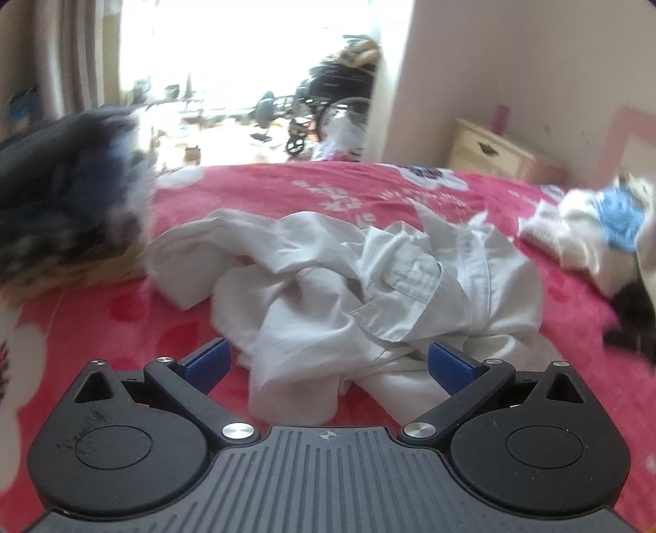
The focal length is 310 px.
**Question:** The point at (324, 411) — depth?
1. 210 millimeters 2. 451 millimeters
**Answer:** 1

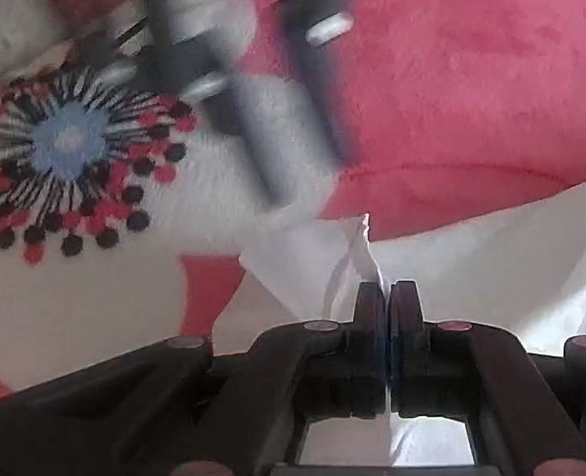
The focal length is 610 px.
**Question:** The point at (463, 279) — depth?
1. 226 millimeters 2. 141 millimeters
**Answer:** 1

